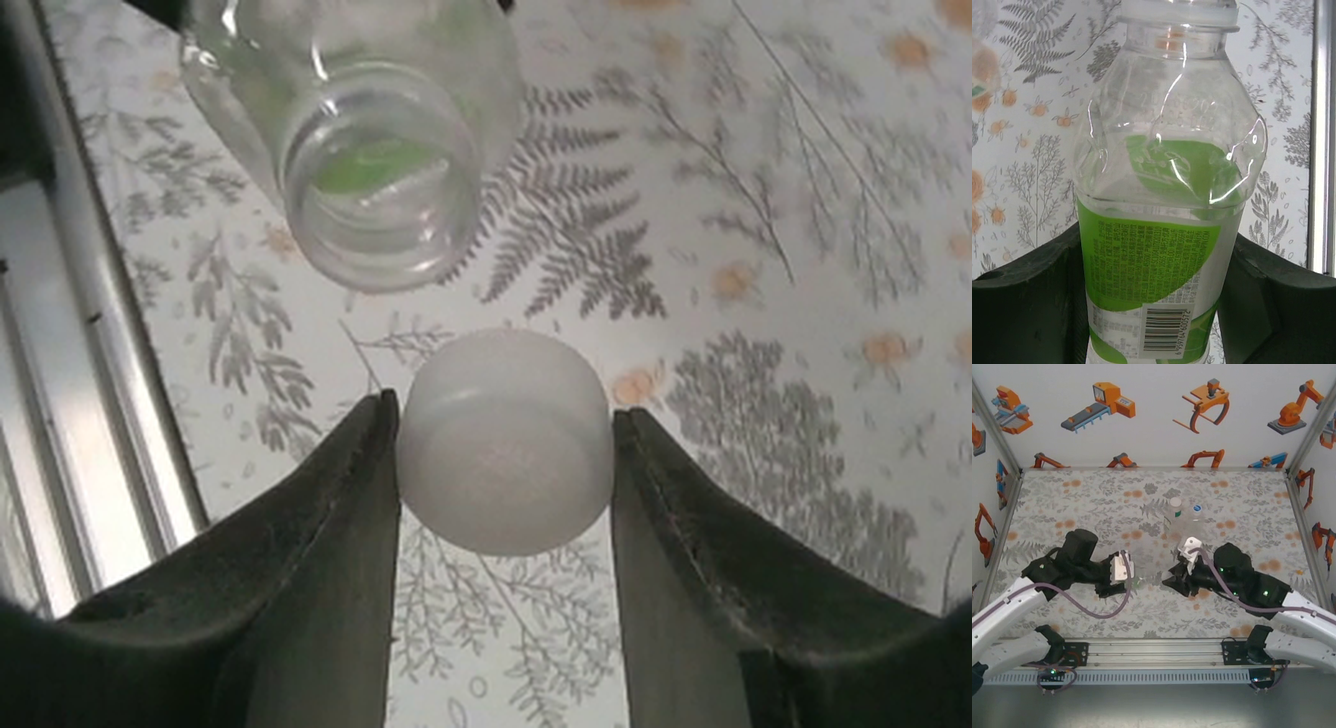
In this image, the depth of the white bottle cap at x=507, y=435 is roughly 13.8 cm.
In this image, the depth of the surface at x=27, y=348 is roughly 40.7 cm.
In this image, the depth of the surface at x=558, y=647 is roughly 35.8 cm.
In this image, the depth of the surface at x=121, y=226 is roughly 41.8 cm.
In this image, the depth of the surface at x=308, y=205 is roughly 16.2 cm.
In this image, the depth of the surface at x=157, y=660 is roughly 5.0 cm.
In this image, the depth of the surface at x=467, y=399 is roughly 13.7 cm.
